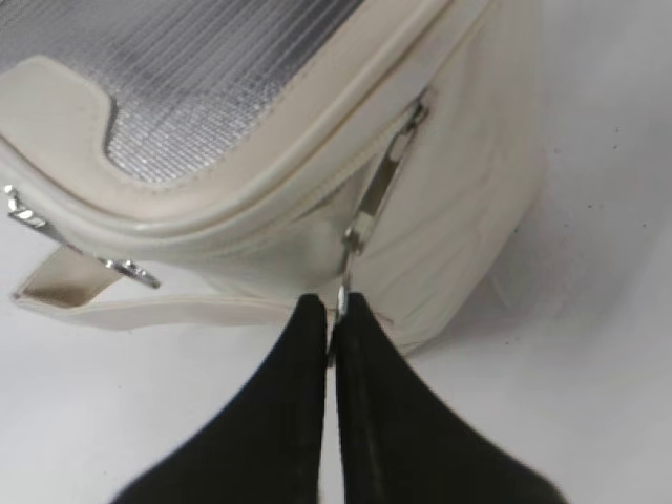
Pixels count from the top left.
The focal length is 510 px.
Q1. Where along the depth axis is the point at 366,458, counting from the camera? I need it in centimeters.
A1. I'd estimate 6.3 cm.

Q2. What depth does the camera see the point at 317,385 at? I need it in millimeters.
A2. Looks like 86 mm.

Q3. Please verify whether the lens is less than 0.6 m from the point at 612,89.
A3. yes

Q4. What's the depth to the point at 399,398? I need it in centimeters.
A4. It's 7.8 cm away.

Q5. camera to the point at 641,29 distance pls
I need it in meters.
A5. Somewhere near 0.254 m.

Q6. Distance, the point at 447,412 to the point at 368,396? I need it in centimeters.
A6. Estimated: 1.2 cm.

